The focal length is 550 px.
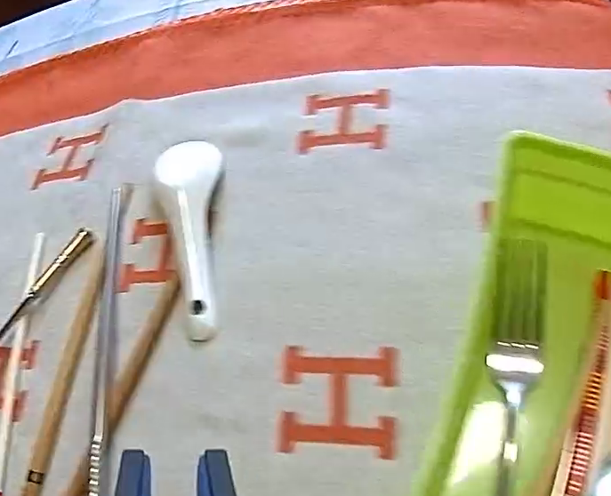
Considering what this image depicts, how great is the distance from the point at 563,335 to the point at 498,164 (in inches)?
3.56

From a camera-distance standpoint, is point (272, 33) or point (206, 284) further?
point (272, 33)

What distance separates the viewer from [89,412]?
0.221 metres

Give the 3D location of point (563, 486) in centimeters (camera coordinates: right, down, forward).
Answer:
(9.6, 7.8, 16.4)

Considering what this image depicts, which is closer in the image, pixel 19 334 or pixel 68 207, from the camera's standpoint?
pixel 19 334

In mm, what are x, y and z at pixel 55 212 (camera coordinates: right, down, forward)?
(-146, -24, 297)

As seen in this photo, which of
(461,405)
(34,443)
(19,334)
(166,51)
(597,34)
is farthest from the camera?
(166,51)

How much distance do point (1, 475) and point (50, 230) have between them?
14.4cm

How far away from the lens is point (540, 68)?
0.281 meters

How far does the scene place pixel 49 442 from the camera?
0.212m

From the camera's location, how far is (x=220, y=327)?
0.763 feet

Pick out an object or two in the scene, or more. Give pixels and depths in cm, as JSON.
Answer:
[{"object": "fork", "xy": [517, 335], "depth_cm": 19.8}]

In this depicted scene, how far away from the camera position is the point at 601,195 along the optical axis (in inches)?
7.82

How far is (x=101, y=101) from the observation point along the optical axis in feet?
1.134

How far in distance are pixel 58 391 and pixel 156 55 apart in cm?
24.5

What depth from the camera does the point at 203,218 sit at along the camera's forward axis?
0.255 meters

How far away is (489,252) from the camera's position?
0.173 m

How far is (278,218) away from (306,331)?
0.061m
